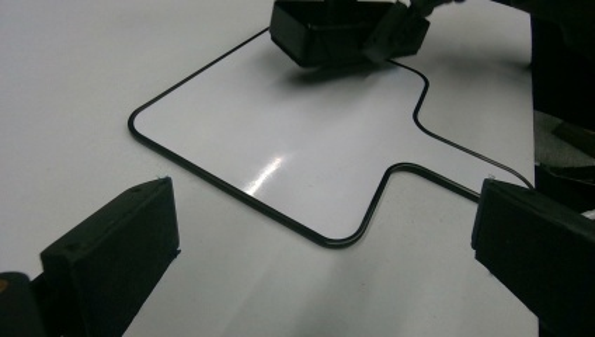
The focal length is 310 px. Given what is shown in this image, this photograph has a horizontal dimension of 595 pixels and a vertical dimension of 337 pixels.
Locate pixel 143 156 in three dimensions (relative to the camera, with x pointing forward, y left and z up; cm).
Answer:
(18.0, 9.1, 0.7)

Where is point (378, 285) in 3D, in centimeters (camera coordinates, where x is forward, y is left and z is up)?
(15.0, -4.0, -5.8)

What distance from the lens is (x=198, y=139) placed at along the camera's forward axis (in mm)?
191

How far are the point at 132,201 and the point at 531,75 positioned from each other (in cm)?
39.0

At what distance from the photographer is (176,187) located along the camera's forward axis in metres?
0.170

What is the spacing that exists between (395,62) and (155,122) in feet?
0.710

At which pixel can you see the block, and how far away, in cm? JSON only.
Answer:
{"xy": [316, 34], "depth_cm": 19.5}

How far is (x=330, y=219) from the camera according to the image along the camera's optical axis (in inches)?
6.58

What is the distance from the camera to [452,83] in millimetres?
282

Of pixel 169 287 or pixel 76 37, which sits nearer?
pixel 169 287

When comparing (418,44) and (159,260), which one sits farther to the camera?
(418,44)

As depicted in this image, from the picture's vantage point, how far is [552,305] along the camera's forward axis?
64mm

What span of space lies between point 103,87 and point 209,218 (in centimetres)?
13.5

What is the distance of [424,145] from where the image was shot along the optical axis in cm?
21.7

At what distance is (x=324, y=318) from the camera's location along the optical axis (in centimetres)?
13.7

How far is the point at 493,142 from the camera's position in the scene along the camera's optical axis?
0.235m

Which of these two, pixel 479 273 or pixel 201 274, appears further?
pixel 479 273

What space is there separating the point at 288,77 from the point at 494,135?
17.1 cm
